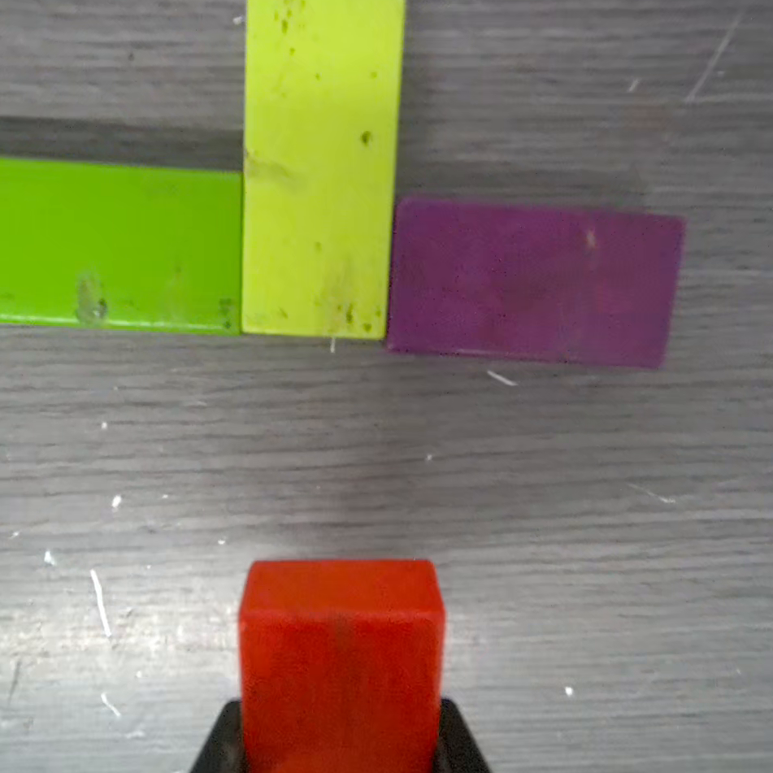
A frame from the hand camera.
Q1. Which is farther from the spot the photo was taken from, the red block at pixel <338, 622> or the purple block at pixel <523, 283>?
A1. The purple block, I'd say.

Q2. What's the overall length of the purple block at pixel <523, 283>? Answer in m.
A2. That's around 0.056 m.

